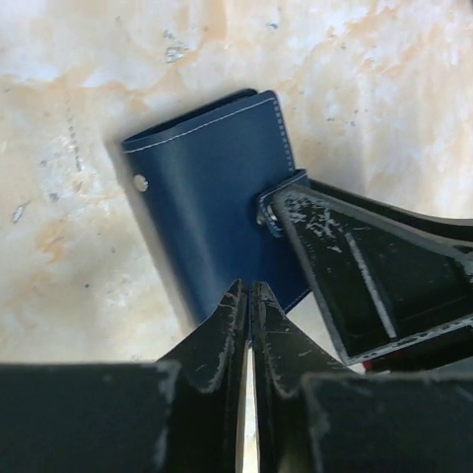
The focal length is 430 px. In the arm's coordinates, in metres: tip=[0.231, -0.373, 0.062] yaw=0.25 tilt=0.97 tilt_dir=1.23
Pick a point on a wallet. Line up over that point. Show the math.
Wallet: at (212, 158)
Going straight down, the gripper lands at: (189, 273)
Error right in the picture ≈ 0.007 m
Error up in the picture ≈ 0.048 m
Picture right, in the arm's axes = (cos(yaw), sin(yaw)) = (cos(0.25), sin(0.25)) = (0.969, 0.247)
Picture up, in the arm's axes = (-sin(yaw), cos(yaw)) = (-0.247, 0.969)
Move = error right × picture right + error up × picture up = 0.007 × (0.969, 0.247) + 0.048 × (-0.247, 0.969) = (-0.005, 0.048) m
Target = tip + move = (0.231, -0.373) + (-0.005, 0.048) = (0.226, -0.325) m
Distance to move = √((-0.005)² + 0.048²) = 0.048 m
Already lined up (within 0.02 m)? 0.048 ≥ 0.02, so no
